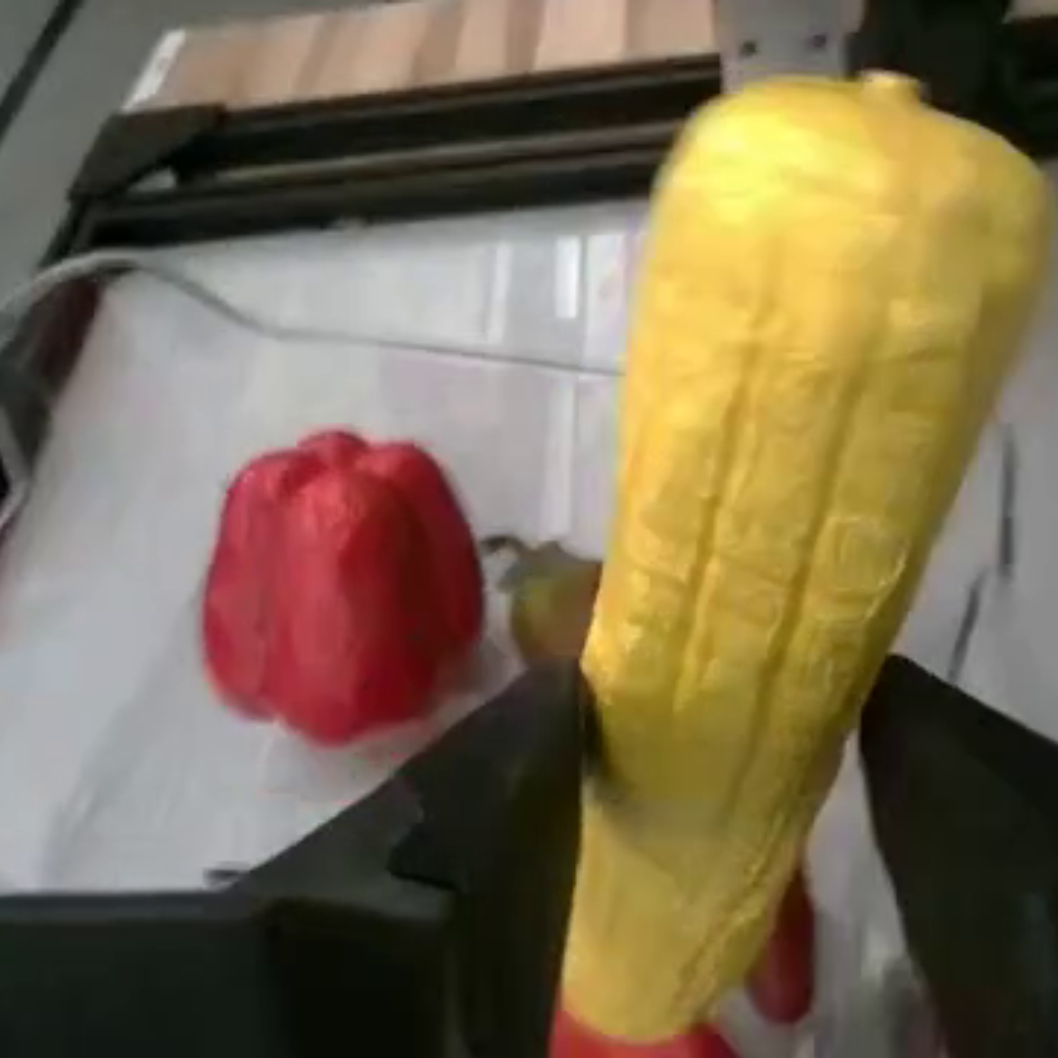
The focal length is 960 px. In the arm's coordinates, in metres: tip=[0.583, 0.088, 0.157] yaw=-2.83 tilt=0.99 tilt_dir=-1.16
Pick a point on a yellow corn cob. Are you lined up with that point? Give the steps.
Yellow corn cob: at (789, 468)
Going straight down, the gripper lands at: (723, 703)
Error right in the picture ≈ 0.009 m
Error up in the picture ≈ 0.005 m
Picture right, in the arm's axes = (cos(yaw), sin(yaw)) = (cos(-2.83), sin(-2.83)) = (-0.952, -0.307)
Picture up, in the arm's axes = (-sin(yaw), cos(yaw)) = (0.307, -0.952)
Move = error right · picture right + error up · picture up = 0.009 · (-0.952, -0.307) + 0.005 · (0.307, -0.952) = (-0.007, -0.008) m
Goal = tip + move = (0.583, 0.088) + (-0.007, -0.008) = (0.576, 0.080) m
Length of the move = √((-0.007)² + (-0.008)²) = 0.011 m
Lined up (within 0.02 m)? 0.011 < 0.02, so yes
